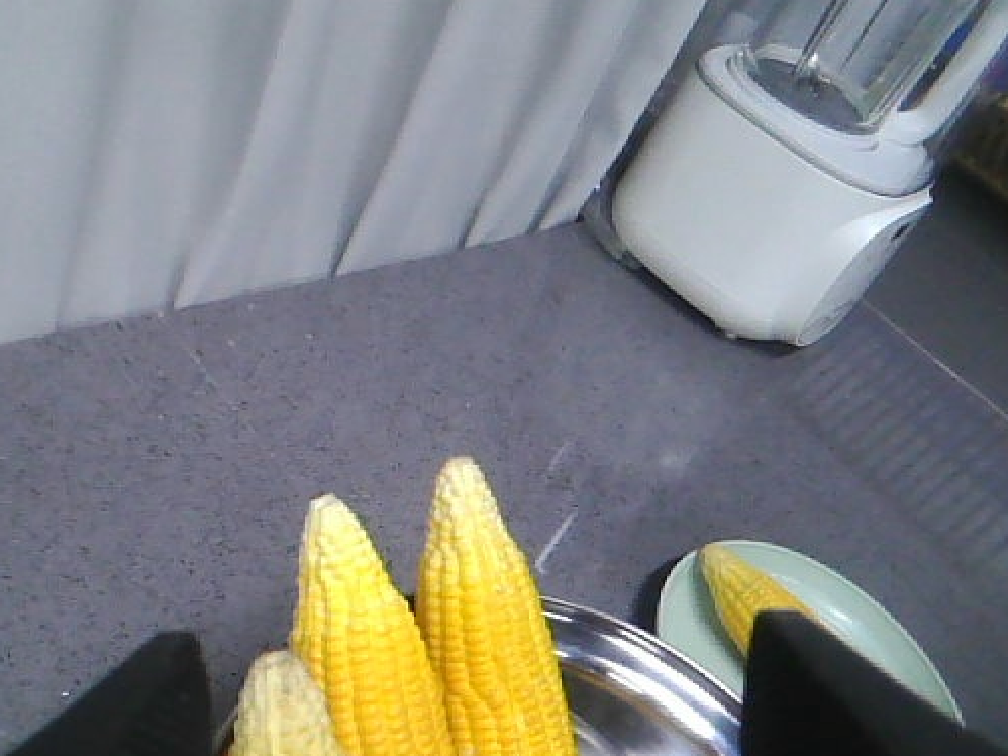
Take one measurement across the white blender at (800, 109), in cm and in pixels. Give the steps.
True size ≈ 20.3 cm
Edges: (713, 51), (930, 196)
Size in pixels = √((930 - 713)² + (196 - 51)²) = 261 px
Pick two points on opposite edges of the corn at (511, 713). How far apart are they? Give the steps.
True size ≈ 4.0 cm
Edges: (451, 729), (564, 700)
Size in pixels = √((564 - 451)² + (729 - 700)²) = 117 px
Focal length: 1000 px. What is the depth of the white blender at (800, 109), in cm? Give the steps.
Depth = focal length · true size / size in pixels = 1000 · 20.3 / 261 = 77.8 cm
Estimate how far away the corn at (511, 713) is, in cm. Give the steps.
Depth = focal length · true size / size in pixels = 1000 · 4.0 / 117 = 34.2 cm
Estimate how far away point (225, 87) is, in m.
0.52
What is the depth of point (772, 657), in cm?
11.0
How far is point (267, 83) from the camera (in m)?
0.53
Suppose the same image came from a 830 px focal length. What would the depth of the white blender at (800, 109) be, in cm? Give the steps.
Depth = focal length · true size / size in pixels = 830 · 20.3 / 261 = 64.6 cm
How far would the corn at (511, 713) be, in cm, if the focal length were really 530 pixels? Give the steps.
Depth = focal length · true size / size in pixels = 530 · 4.0 / 117 = 18.1 cm
